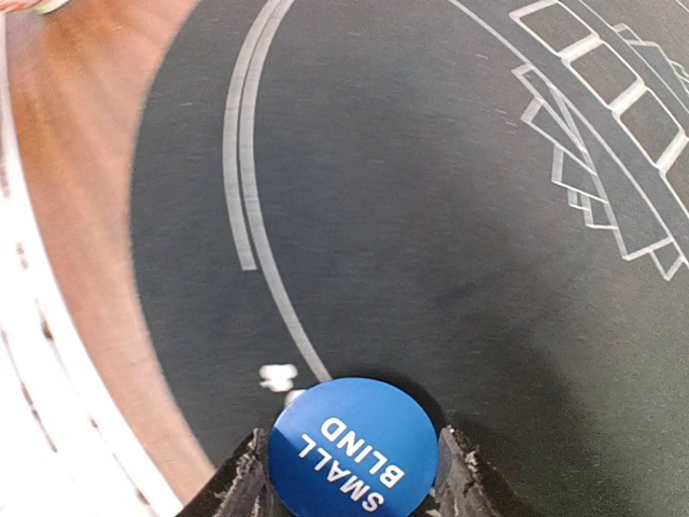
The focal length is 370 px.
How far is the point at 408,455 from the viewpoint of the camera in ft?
0.29

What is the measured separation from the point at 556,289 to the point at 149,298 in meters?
0.14

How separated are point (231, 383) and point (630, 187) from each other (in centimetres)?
17.4

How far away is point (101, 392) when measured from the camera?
0.11 metres

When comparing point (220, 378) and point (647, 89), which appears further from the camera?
point (647, 89)

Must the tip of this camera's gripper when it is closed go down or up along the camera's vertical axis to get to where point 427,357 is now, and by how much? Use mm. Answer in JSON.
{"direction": "up", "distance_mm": 23}

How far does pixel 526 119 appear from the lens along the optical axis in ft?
0.43

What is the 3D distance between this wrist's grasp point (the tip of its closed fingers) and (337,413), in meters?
0.01

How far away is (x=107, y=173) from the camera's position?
13.1 centimetres

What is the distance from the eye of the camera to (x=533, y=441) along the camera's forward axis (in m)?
0.10

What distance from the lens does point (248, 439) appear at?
0.08 m

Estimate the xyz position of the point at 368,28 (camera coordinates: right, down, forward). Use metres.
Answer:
(0.008, -0.102, 0.142)

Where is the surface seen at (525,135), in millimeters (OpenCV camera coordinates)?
(70, -48, 128)

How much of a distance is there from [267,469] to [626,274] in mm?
143

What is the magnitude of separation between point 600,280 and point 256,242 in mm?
125

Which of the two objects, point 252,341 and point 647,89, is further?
point 647,89

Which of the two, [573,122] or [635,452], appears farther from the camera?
[573,122]

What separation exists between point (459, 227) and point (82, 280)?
146 mm

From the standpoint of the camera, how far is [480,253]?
0.386 ft

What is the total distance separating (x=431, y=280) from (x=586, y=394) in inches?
2.84

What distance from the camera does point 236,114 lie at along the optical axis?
0.434 feet

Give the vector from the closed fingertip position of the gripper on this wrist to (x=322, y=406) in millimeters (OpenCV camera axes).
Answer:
(-9, -14, 1)

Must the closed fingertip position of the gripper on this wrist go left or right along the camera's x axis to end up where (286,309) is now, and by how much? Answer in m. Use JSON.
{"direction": "left", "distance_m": 0.022}

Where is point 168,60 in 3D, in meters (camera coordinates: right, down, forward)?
(-0.086, -0.093, 0.142)

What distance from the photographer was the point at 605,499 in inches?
3.70
